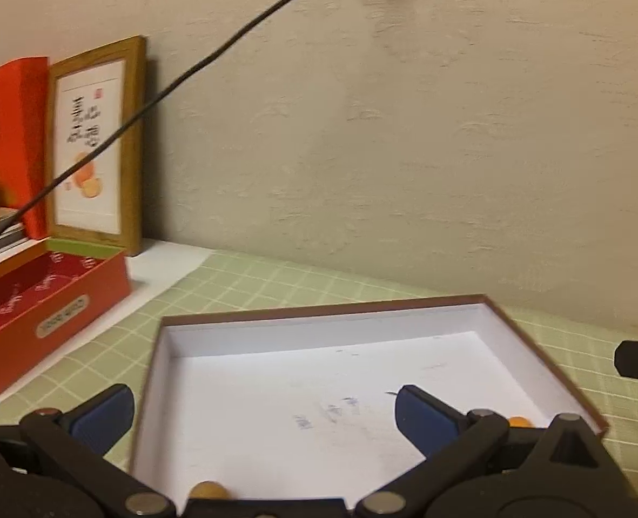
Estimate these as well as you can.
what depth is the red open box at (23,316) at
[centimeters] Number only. 29.8
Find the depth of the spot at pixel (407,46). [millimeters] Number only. 428
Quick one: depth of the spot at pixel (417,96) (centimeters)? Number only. 44.8
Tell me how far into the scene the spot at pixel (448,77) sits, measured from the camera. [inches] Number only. 16.7
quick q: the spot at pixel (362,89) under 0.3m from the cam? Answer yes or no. no
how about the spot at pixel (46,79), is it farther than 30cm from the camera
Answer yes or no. yes
